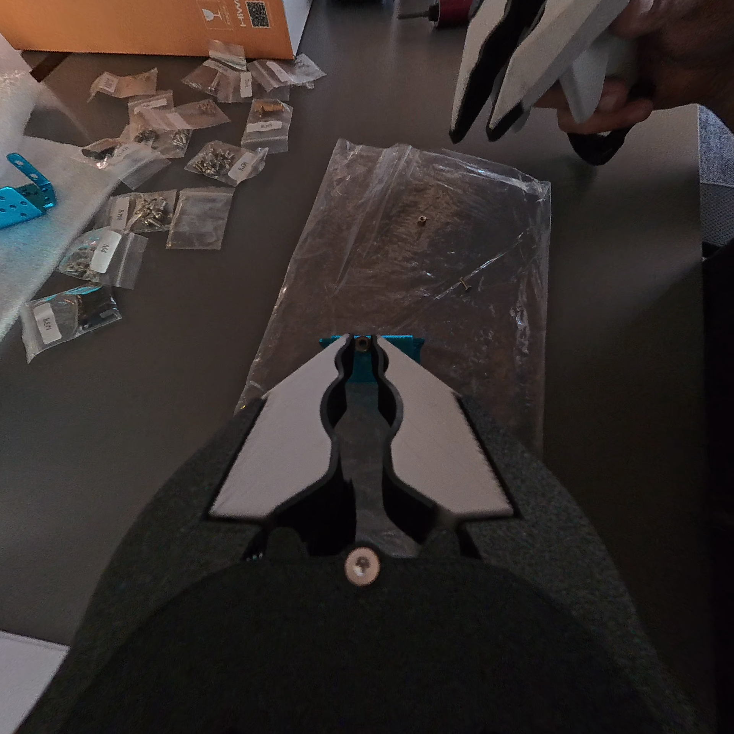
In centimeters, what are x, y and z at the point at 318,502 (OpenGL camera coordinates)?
(-1.1, -3.0, -6.9)

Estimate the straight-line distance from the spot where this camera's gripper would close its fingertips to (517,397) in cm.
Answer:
9.9

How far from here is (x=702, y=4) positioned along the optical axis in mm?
146

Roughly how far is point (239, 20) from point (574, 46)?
0.982 ft

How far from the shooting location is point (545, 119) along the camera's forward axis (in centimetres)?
26.2

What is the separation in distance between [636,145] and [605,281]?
0.142 m

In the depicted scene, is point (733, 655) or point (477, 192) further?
point (477, 192)

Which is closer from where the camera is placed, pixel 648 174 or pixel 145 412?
pixel 145 412

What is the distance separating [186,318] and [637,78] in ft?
1.049

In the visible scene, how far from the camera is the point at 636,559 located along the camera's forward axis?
153 millimetres

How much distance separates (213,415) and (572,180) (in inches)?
12.19

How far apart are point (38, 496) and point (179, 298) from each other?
134mm

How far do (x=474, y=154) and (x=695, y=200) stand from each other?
0.167 m

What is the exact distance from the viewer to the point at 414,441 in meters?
0.080

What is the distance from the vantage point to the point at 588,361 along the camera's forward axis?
0.189 meters

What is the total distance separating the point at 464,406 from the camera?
0.301ft

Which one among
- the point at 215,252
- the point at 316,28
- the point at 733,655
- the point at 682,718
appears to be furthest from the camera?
the point at 316,28

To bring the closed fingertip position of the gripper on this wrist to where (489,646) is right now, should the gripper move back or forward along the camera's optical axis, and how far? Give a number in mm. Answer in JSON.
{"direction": "back", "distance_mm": 110}

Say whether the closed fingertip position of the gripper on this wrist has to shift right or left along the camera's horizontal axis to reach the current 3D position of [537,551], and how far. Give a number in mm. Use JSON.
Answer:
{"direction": "right", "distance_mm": 32}

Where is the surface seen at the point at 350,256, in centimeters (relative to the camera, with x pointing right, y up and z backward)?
(-1.2, 7.8, -21.8)

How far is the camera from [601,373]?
186 millimetres

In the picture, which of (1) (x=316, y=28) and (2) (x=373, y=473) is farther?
(1) (x=316, y=28)

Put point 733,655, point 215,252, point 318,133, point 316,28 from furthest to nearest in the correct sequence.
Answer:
1. point 316,28
2. point 318,133
3. point 215,252
4. point 733,655

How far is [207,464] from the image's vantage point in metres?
0.073

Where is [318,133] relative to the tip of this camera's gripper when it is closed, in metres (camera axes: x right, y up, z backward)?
(-0.041, 0.184, -0.108)

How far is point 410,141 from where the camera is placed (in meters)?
0.256

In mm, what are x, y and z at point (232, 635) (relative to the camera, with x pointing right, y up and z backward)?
(-19, -38, -44)
